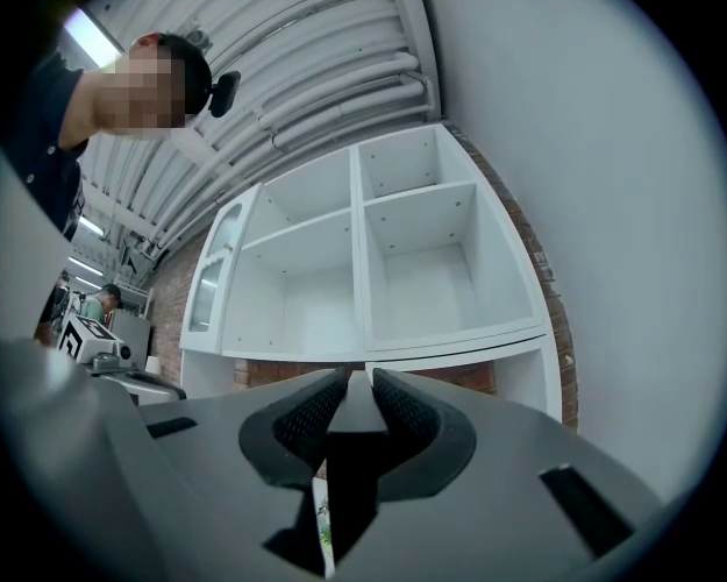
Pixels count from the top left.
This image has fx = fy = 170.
Operator: What is the true 3D distance from the point at (301,271) to the point at (299,170)?
Robot: around 388mm
Operator: So how far is the point at (368,264) from the point at (301,306)?
Robot: around 408mm
Operator: Estimate the camera's range to the point at (368,264).
Robot: around 325mm
Operator: The point at (514,238) — depth?
Robot: around 250mm
